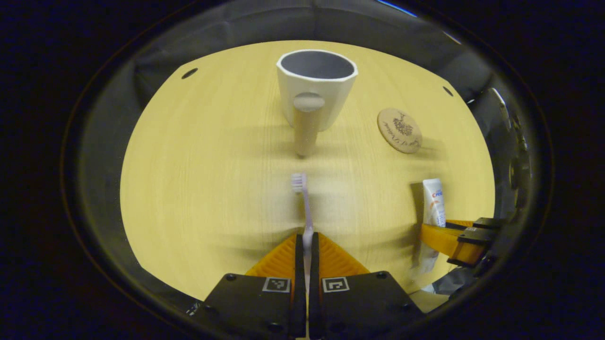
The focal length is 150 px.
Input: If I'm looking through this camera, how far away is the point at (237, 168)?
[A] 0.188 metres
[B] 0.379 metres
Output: A
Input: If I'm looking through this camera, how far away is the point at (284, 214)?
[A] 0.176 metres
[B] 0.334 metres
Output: A
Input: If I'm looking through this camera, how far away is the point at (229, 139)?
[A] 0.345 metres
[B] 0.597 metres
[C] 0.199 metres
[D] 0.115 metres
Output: C
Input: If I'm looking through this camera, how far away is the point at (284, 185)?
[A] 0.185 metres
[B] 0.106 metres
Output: A
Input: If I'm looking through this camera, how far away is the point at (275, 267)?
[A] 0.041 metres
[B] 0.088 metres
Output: B
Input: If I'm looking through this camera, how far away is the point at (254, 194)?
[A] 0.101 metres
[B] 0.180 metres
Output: B
